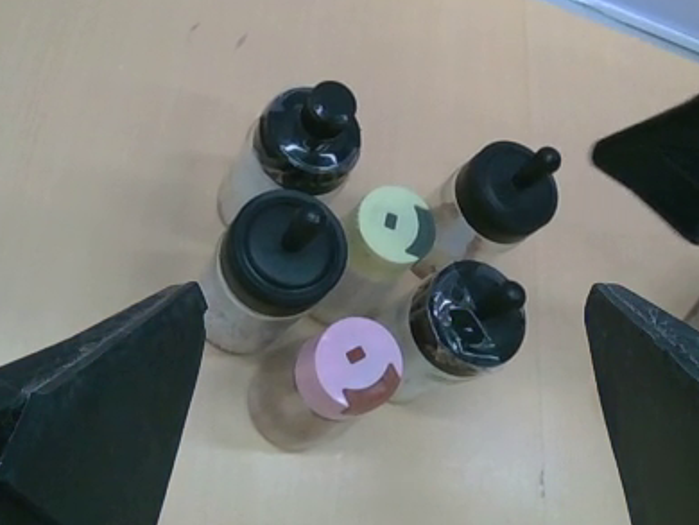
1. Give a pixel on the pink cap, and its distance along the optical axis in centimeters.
[346, 368], 34.1 cm
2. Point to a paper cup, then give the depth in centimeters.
No paper cup in this image
